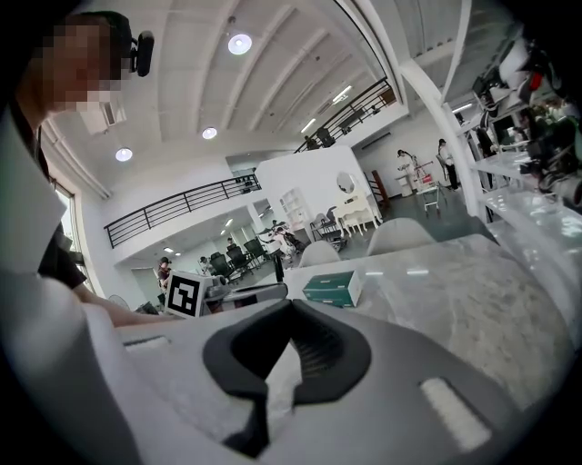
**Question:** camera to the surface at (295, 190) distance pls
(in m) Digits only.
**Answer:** 4.57

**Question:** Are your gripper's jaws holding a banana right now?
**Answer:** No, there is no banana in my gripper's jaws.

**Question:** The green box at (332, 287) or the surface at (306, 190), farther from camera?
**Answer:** surface at (306, 190)

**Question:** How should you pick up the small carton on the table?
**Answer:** I should close my jaws gently on its opposite sides so the carton isn't crushed, then lift it straight up.

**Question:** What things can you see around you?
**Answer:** I can see a green and white box on a table, a black-and-white square marker, pale chairs, an upper level with dark railings, ceiling lights, a person close by on the left and a few people in the background.

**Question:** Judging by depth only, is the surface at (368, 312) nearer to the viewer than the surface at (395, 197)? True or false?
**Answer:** True.

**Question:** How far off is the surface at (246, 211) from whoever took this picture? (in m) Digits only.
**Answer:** 6.00

